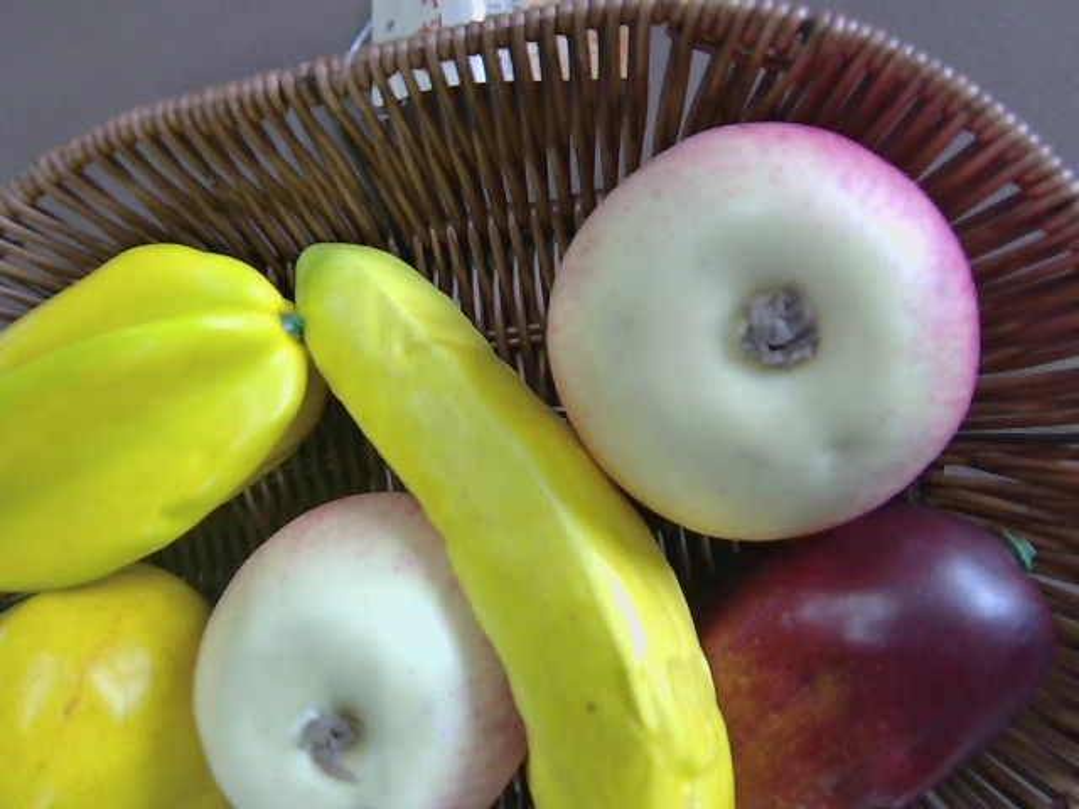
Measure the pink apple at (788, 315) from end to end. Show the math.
Actual size ≈ 7.5 cm
Edge pixels: (597, 459), (935, 205)
Size in the image = √((935 - 597)² + (459 - 205)²) = 423 px
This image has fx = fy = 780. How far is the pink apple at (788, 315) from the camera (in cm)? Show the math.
Distance = focal length · actual size / size in the image = 780 · 7.5 / 423 = 13.8 cm
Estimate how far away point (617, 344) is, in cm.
13.9
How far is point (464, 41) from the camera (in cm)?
16.8
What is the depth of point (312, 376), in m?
0.18
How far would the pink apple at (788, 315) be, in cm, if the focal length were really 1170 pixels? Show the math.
Distance = focal length · actual size / size in the image = 1170 · 7.5 / 423 = 20.7 cm
